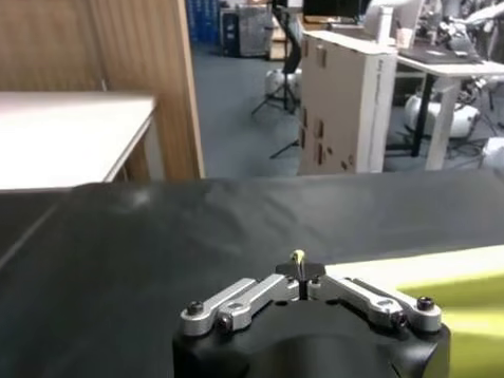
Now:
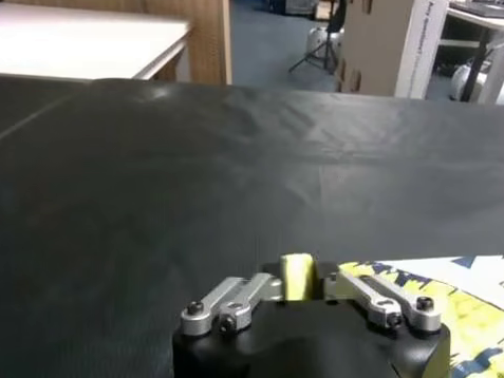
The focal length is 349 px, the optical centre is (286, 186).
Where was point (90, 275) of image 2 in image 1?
out of view
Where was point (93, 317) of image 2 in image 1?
out of view
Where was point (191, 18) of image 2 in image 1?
[156, 91]
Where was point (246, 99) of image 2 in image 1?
[227, 194]
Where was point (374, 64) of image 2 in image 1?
[334, 114]
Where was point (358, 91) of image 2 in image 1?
[323, 141]
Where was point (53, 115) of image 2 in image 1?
[37, 241]
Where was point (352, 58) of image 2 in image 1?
[313, 107]
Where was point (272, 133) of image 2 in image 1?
[257, 236]
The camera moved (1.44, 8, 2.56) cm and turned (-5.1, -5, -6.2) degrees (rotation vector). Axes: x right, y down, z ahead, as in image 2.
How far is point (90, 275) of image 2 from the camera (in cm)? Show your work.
Match in image 1: out of view, so can't triangulate
Depth ≈ 22.1 cm
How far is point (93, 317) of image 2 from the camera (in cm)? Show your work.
Match in image 1: out of view, so can't triangulate
Depth ≈ 19.7 cm
